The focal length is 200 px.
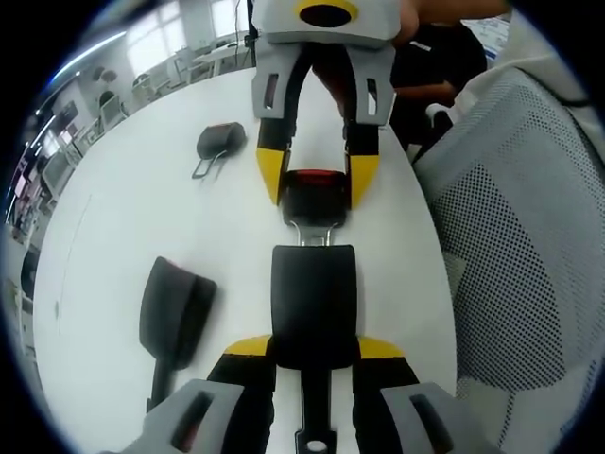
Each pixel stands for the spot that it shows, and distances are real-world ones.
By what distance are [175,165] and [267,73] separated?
0.176m

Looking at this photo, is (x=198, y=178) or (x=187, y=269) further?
(x=198, y=178)

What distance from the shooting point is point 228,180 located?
7.26 inches

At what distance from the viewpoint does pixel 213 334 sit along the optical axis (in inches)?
4.82

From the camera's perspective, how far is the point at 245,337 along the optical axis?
12.3cm

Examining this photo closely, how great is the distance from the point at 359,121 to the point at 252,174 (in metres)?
0.115

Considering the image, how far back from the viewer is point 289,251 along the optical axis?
114 millimetres

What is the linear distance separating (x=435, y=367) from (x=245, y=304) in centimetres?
15.2

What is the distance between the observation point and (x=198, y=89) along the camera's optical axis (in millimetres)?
340

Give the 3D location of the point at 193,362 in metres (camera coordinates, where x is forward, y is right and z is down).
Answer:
(0.111, -0.088, 0.091)

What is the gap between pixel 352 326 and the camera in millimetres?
101

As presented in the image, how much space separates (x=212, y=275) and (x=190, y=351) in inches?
2.49

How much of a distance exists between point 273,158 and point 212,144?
0.110 metres

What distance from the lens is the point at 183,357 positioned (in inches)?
4.13

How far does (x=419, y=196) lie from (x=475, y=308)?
0.125m

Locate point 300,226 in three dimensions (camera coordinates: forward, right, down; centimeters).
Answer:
(15.1, -0.8, -1.1)

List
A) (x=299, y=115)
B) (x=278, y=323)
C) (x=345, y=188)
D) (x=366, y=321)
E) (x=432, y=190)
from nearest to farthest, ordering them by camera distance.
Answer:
(x=278, y=323), (x=366, y=321), (x=345, y=188), (x=432, y=190), (x=299, y=115)

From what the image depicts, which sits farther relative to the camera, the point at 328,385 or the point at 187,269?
the point at 187,269

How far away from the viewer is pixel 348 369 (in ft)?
0.370

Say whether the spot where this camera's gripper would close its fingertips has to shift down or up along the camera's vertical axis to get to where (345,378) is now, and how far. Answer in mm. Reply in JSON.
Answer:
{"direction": "down", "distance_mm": 33}

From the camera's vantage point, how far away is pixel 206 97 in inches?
11.71

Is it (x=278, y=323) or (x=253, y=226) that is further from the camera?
(x=253, y=226)

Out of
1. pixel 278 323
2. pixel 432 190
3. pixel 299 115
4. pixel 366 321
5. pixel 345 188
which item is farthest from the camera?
pixel 299 115

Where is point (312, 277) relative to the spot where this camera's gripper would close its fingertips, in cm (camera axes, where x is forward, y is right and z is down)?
(-0.8, -0.2, -3.9)

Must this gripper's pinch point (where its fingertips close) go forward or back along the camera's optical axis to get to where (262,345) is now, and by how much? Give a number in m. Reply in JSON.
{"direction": "back", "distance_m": 0.023}

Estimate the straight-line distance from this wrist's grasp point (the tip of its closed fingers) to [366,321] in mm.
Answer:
37

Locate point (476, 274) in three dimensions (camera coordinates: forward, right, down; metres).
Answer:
(0.138, 0.155, 0.032)
